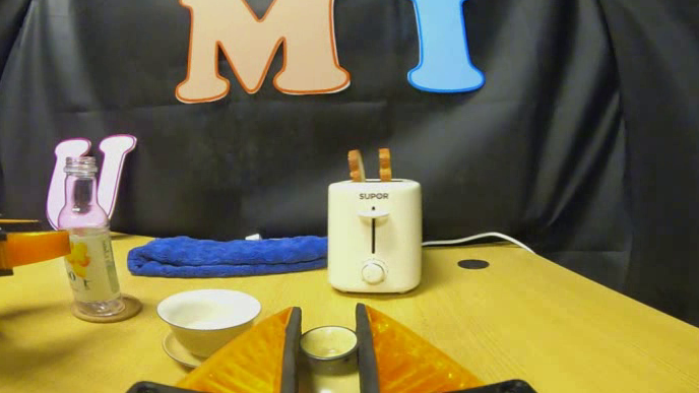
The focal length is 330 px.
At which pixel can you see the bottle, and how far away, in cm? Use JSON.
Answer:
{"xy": [89, 249], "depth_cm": 27.0}

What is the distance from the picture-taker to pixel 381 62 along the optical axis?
0.64 m

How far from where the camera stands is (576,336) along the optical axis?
238 mm

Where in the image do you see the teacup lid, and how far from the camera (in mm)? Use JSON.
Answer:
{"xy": [328, 345], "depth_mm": 120}

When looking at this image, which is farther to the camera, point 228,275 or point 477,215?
point 477,215

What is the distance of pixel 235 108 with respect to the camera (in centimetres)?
65.8

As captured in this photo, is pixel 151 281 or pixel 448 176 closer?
pixel 151 281

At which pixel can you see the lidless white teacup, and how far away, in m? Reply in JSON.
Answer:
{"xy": [207, 312], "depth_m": 0.259}

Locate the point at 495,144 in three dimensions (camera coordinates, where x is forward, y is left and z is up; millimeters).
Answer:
(619, -304, 116)

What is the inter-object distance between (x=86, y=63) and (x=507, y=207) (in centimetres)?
118.2

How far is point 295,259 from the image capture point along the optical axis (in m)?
0.55

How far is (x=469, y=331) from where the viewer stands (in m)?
0.30

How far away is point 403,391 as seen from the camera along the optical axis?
0.248ft

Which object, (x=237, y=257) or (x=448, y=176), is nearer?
(x=237, y=257)

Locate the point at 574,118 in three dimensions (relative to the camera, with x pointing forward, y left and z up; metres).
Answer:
(0.562, -0.488, 0.177)

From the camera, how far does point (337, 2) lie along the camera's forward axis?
615mm

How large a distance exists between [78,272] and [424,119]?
66.8 cm

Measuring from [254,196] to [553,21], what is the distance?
0.85 meters

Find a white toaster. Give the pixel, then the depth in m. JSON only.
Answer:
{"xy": [374, 235], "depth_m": 0.421}

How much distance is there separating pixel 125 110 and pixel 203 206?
1.169 feet

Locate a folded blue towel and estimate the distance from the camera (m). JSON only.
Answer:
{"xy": [230, 255], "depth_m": 0.519}

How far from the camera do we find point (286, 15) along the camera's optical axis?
2.022 ft
